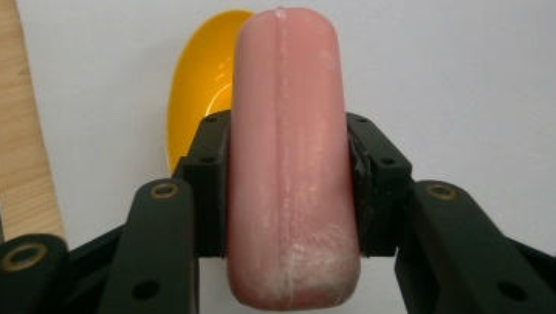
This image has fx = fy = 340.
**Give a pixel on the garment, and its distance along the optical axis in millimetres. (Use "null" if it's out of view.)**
null

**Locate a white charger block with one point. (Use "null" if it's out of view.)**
null

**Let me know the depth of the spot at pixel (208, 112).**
185 millimetres

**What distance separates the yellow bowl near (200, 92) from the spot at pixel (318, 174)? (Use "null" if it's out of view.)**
114 millimetres

